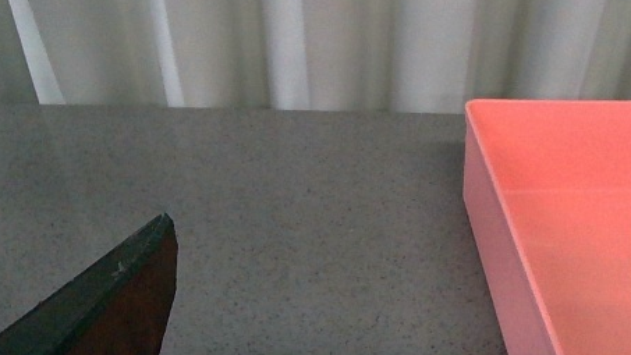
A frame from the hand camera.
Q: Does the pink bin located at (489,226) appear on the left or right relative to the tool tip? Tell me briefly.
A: right
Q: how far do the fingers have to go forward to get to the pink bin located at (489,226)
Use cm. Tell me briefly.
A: About 25.5 cm.
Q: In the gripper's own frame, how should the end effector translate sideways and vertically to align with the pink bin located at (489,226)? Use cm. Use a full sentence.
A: Move the gripper 10.0 cm to the right and 22.8 cm down.
